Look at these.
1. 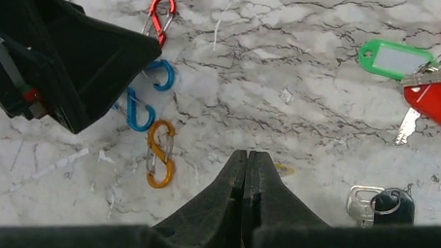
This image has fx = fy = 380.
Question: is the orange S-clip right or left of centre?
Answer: Left

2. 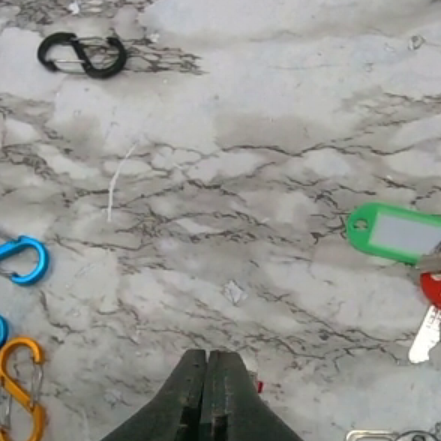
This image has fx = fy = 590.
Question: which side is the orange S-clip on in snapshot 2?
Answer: Left

